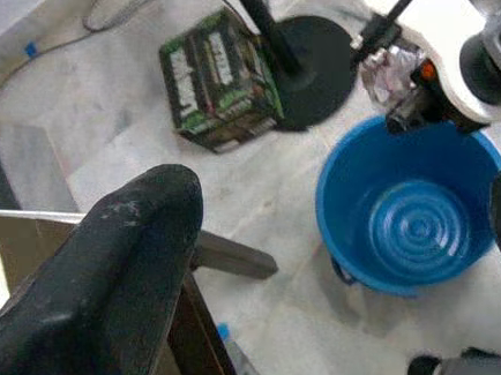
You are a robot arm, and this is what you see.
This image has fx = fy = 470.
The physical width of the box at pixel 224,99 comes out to 217 mm.
